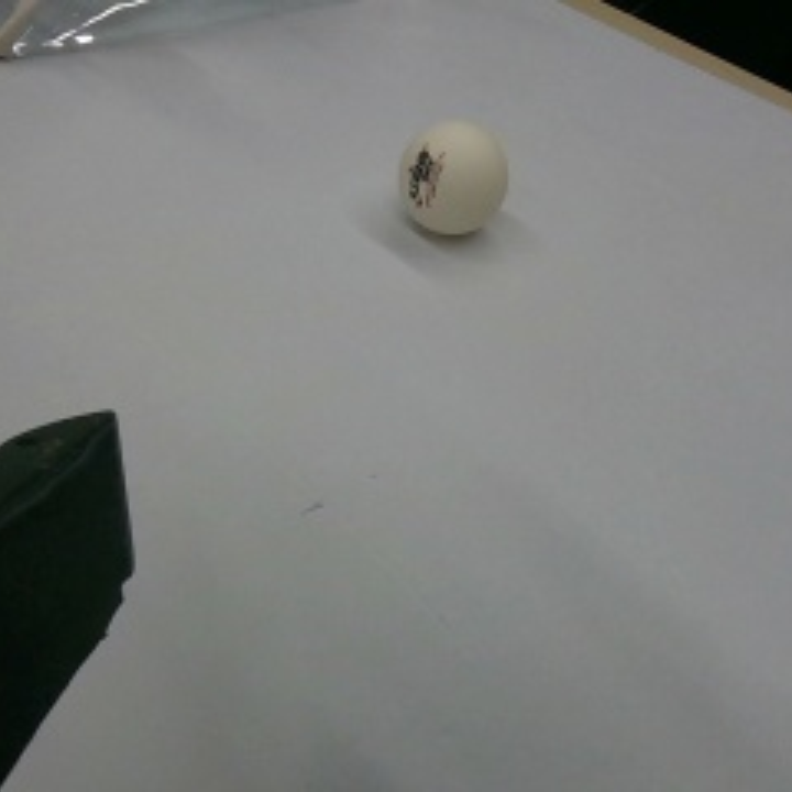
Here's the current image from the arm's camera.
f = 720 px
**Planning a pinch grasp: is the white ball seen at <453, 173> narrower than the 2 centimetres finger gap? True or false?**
False

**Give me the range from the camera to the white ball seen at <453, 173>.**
243 millimetres

